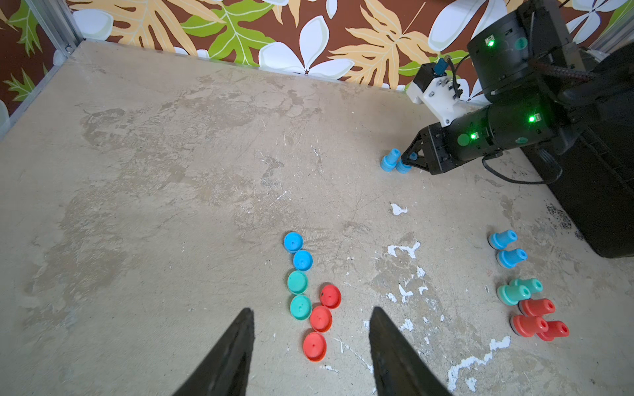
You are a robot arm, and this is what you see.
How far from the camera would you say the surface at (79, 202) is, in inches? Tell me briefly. Roughly 10.7 inches.
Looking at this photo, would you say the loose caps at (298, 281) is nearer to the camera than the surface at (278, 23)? Yes.
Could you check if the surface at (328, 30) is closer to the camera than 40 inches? Yes.
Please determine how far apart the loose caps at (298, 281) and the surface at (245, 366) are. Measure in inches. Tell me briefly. My estimate is 7.9 inches.
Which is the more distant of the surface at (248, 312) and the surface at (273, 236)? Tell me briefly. The surface at (273, 236) lies farther out.
